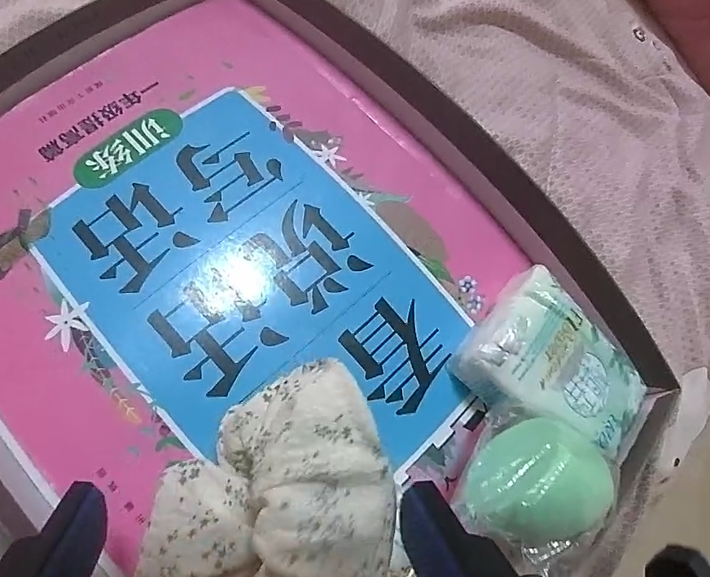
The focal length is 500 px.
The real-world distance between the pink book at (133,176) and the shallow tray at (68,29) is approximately 84 mm.
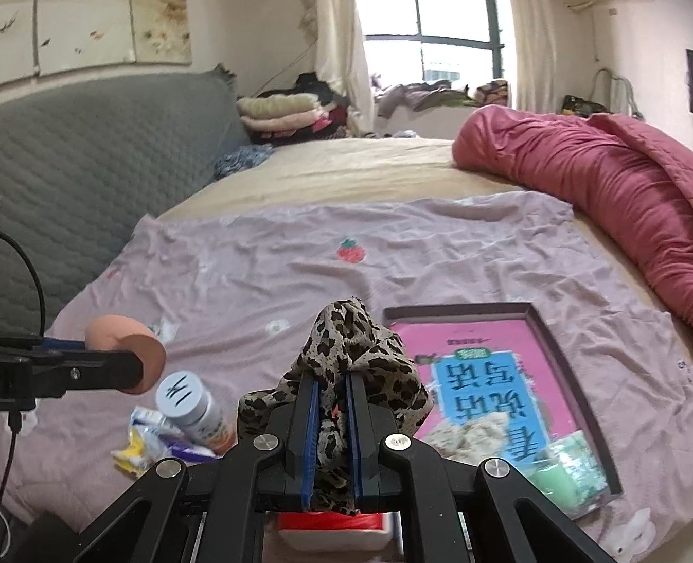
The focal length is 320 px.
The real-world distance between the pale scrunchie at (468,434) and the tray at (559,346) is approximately 204 mm.
